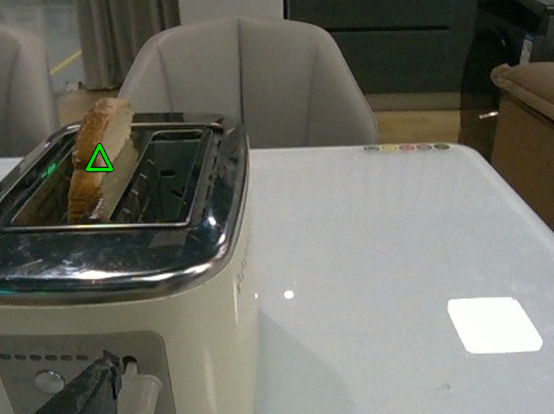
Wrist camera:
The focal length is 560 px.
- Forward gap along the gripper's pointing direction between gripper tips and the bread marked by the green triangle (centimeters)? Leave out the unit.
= 23.7
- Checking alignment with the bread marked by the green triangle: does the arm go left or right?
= left
